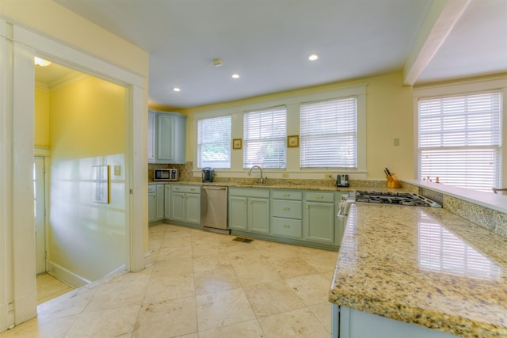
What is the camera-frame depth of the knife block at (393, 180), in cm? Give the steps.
Edges: (387, 184), (400, 184)
Real span across the view ≈ 19.9 cm
Apparent span = 400 - 387 = 13 px
Focal length ≈ 210 px
Depth = focal length × real span / apparent span = 210 × 19.9 / 13 = 321.5 cm
